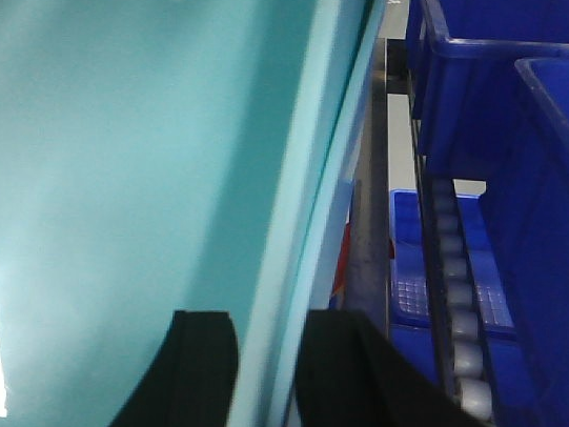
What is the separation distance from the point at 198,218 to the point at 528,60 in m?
0.422

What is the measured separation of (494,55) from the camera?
1.814ft

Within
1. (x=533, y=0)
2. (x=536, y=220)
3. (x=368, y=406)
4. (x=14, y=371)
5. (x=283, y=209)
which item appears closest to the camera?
(x=368, y=406)

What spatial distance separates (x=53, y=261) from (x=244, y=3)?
0.484ft

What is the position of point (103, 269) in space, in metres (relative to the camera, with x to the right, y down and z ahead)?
(-0.081, 0.025, 0.231)

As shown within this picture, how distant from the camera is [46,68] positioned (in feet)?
0.722

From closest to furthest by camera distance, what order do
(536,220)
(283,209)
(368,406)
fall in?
(368,406) → (283,209) → (536,220)

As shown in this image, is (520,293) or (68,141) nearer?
(68,141)

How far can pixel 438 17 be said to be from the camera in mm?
602

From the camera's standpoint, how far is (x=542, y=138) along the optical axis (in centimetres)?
44.3

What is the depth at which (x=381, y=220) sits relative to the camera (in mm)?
539

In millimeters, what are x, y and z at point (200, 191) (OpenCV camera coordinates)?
(-40, -10, 244)

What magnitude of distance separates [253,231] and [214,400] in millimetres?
157

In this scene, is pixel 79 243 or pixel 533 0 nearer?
pixel 79 243

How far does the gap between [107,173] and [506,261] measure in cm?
41.3

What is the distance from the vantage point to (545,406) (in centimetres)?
40.1

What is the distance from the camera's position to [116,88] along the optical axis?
23.1cm

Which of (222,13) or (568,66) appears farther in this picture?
(568,66)

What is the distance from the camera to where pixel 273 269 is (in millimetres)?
123

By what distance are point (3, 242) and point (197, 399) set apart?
0.178 meters

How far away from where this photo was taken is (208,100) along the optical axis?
244mm

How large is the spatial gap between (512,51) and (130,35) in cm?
44.5

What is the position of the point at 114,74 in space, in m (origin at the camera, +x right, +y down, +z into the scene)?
(-0.076, -0.062, 0.230)
